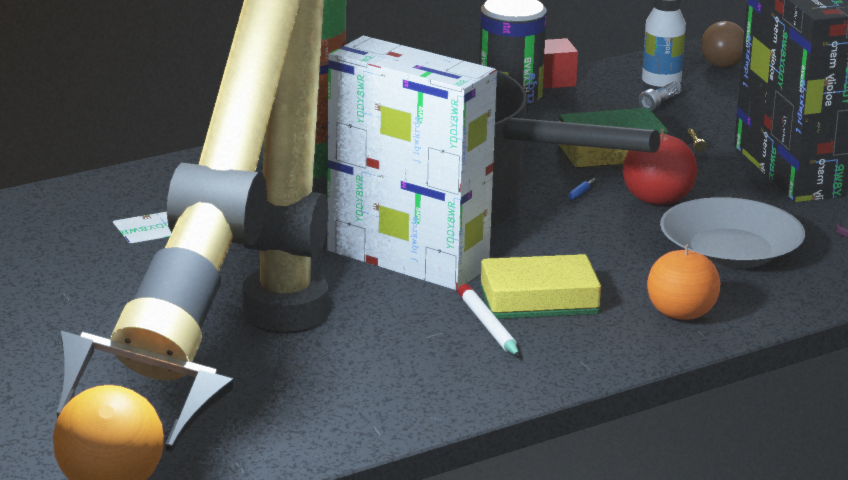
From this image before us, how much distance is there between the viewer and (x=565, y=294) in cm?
214.8

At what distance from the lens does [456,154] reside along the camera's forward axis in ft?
7.02

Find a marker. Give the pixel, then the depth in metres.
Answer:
[488, 319], 2.123 metres

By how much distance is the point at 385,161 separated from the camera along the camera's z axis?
2.19 m

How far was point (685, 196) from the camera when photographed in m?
2.40

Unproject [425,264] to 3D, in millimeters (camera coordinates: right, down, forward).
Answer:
(1, 24, 2208)

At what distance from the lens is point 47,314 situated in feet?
7.01

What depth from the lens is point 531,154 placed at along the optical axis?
2493 millimetres

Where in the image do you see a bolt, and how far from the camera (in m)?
(658, 95), 2.599 m

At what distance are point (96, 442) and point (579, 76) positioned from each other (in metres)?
1.16

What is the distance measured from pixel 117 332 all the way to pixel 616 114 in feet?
2.94

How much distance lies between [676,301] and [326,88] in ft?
1.56

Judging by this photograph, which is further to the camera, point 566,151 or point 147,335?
point 566,151

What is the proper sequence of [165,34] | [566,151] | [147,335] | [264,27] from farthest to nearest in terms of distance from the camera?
[165,34] → [566,151] → [264,27] → [147,335]

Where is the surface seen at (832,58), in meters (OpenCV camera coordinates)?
(0.414, -0.184, 2.335)

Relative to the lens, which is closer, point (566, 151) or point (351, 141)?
point (351, 141)

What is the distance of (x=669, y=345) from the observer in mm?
2111

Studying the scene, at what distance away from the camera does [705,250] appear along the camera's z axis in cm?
228.2

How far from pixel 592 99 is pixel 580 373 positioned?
2.113 feet
